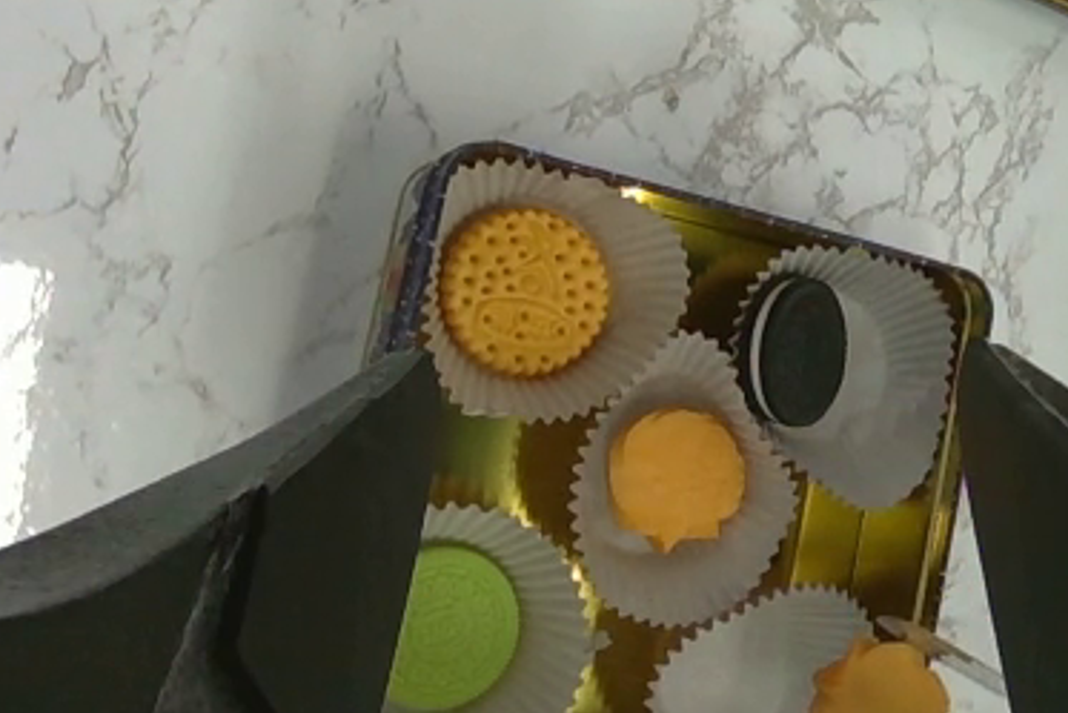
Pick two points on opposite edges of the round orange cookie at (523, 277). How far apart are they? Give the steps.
Physical span ~ 4.7 cm
Endpoints: (523, 210), (523, 376)
Apparent span = 376 - 210 = 166 px
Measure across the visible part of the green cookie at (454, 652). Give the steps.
Physical span ~ 4.3 cm
Endpoints: (441, 711), (477, 555)
Apparent span = sqrt((477 - 441)**2 + (711 - 555)**2) = 160 px
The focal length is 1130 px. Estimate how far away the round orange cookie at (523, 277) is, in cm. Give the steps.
Depth = focal length * physical span / apparent span = 1130 * 4.7 / 166 = 32.0 cm
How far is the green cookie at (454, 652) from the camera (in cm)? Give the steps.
Depth = focal length * physical span / apparent span = 1130 * 4.3 / 160 = 30.4 cm
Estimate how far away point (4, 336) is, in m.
0.279
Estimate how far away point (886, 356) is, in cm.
35.9
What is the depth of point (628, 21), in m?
0.352
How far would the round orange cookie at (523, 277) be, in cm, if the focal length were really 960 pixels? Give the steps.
Depth = focal length * physical span / apparent span = 960 * 4.7 / 166 = 27.2 cm
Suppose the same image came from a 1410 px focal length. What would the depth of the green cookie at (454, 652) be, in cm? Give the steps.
Depth = focal length * physical span / apparent span = 1410 * 4.3 / 160 = 37.9 cm
